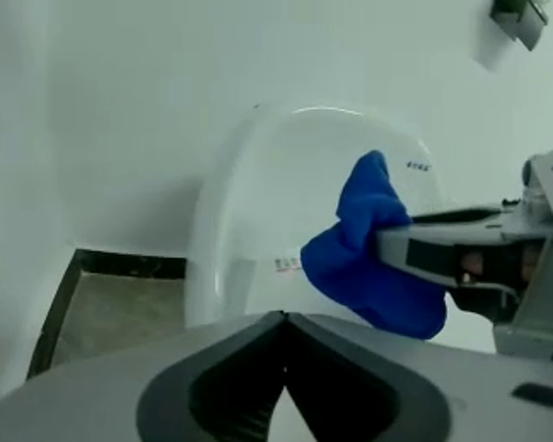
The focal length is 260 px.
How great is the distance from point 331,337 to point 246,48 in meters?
0.54

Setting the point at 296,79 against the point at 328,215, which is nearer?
the point at 328,215

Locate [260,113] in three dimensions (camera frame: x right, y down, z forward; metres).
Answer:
(-0.020, -0.130, 0.293)

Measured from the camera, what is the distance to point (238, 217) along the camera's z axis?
26.7 cm

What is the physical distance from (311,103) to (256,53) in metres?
0.28

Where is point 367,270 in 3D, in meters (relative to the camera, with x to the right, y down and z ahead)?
(0.072, 0.040, 0.199)

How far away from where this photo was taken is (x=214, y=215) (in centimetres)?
25.9

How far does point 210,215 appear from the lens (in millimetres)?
265

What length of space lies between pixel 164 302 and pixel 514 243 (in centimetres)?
77.3

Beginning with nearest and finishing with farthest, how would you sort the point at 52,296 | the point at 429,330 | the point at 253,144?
the point at 429,330 < the point at 253,144 < the point at 52,296

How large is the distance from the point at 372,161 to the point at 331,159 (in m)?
0.13

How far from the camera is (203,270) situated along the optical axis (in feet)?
0.82

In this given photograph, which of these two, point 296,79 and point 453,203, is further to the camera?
point 453,203

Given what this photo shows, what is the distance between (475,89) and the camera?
614 millimetres

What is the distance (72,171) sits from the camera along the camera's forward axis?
0.52 m

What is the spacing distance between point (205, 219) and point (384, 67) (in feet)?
1.86

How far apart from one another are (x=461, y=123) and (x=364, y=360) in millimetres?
901

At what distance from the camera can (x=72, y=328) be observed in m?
0.55

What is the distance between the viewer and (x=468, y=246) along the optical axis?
122 millimetres

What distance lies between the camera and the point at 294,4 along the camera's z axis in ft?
1.36

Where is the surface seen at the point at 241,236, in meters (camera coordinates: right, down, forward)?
(-0.037, 0.017, 0.273)

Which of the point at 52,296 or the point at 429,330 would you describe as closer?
the point at 429,330

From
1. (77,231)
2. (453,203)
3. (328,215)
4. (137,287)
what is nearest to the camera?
(328,215)
